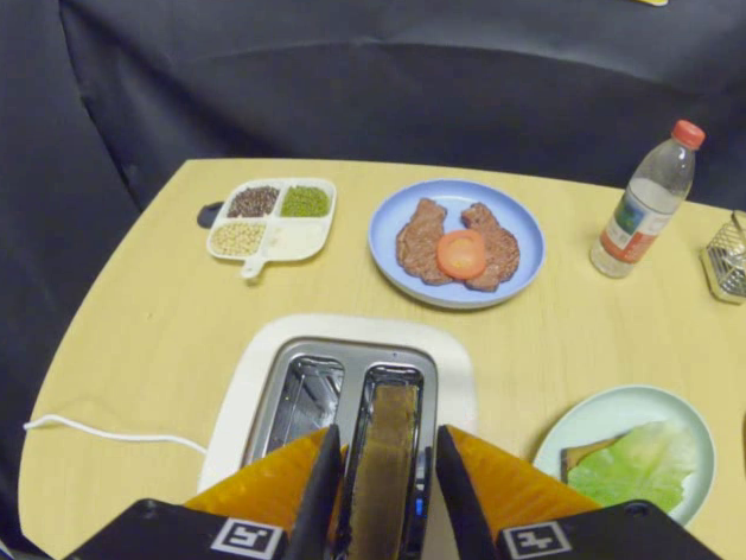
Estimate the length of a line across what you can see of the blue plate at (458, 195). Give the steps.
True size ≈ 20.8 cm
Edges: (370, 244), (543, 244)
Apparent size = 543 - 370 = 173 px
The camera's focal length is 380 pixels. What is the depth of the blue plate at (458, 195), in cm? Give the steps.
Distance = focal length × true size / apparent size = 380 × 20.8 / 173 = 45.7 cm
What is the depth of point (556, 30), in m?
0.46
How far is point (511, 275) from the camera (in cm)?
41.2
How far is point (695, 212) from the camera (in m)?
0.52
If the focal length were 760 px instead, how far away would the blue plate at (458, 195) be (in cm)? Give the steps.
Distance = focal length × true size / apparent size = 760 × 20.8 / 173 = 91.4 cm
